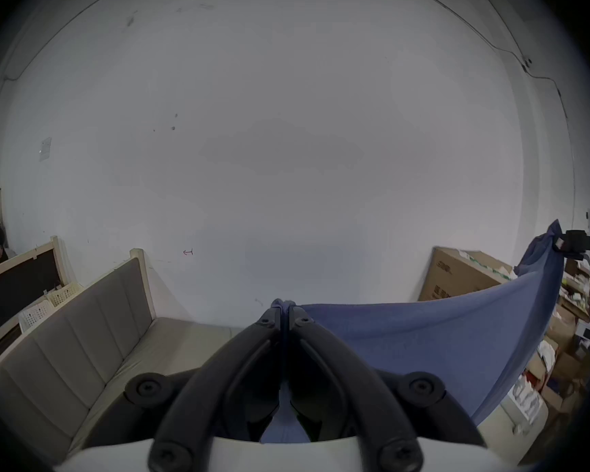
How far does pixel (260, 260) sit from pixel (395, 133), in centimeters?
84.2 centimeters
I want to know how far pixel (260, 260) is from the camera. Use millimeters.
823 millimeters
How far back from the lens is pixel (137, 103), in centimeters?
55.8 centimeters
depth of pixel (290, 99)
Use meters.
0.660 meters
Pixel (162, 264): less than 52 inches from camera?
Yep
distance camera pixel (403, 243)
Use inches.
34.7 inches
